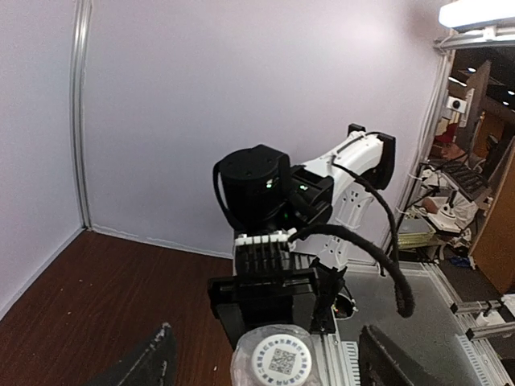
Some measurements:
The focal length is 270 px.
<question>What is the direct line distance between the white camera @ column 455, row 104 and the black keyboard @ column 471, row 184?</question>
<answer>The estimated distance from the black keyboard @ column 471, row 184 to the white camera @ column 455, row 104 is 0.238 m.</answer>
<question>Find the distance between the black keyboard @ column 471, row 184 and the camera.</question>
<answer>The black keyboard @ column 471, row 184 is at a depth of 0.632 m.</answer>
